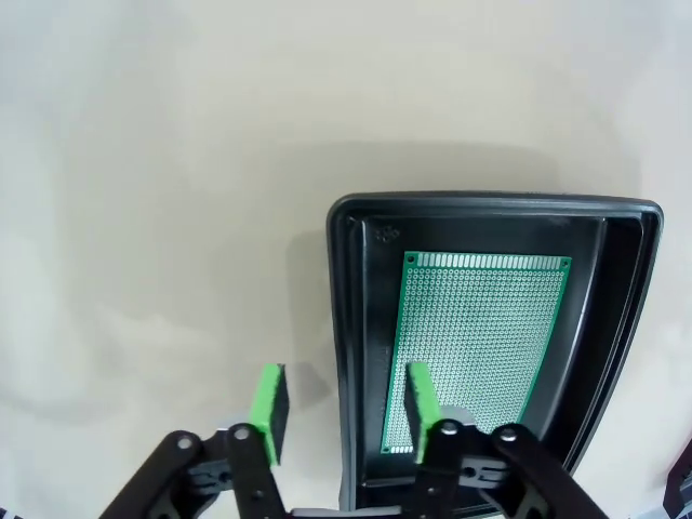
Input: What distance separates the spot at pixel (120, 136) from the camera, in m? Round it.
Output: roughly 0.13 m
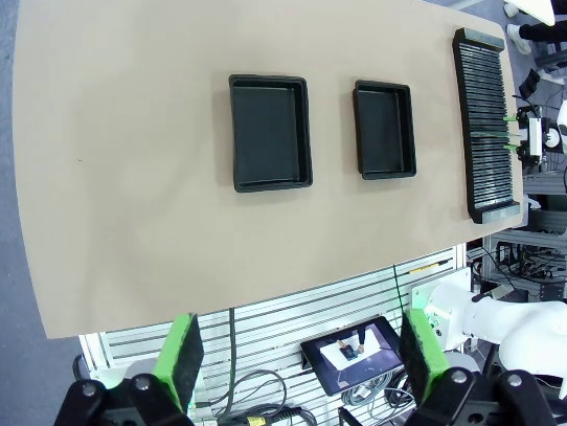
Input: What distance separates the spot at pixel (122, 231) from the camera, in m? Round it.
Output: roughly 0.55 m
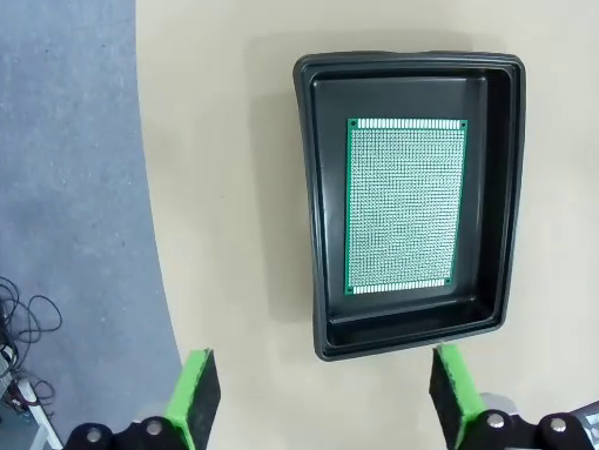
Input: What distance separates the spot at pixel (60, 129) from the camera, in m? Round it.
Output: roughly 1.02 m
